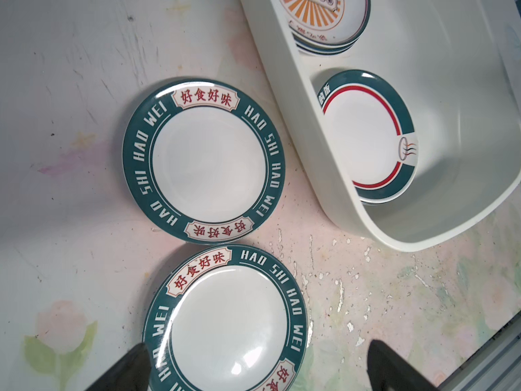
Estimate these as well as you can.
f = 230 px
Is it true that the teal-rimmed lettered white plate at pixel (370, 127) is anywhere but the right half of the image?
no
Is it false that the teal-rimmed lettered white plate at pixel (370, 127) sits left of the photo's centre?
yes
